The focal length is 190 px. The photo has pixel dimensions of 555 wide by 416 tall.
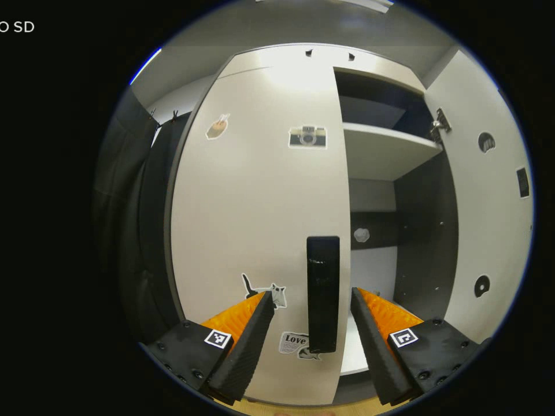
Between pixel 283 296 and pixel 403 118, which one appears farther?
pixel 403 118

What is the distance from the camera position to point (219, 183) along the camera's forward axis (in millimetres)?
238

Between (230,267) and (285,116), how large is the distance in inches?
9.82

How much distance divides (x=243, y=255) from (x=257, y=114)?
0.752ft

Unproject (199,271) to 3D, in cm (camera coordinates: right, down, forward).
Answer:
(-11.0, 9.6, 22.5)

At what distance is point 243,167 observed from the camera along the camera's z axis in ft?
0.779

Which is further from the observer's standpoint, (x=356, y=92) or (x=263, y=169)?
(x=356, y=92)

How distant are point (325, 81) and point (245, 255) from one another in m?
0.344

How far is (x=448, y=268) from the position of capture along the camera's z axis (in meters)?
0.229

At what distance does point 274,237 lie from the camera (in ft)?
0.713

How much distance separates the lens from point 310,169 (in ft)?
0.735

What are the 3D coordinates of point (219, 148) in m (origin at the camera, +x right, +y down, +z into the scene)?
(-0.086, -0.096, 0.248)

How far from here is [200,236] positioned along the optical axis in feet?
0.758

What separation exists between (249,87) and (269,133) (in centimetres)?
13.9

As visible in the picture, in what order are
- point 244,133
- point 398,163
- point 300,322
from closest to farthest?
1. point 300,322
2. point 244,133
3. point 398,163

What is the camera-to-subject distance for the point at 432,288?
0.892 feet

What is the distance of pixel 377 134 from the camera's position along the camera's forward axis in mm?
252
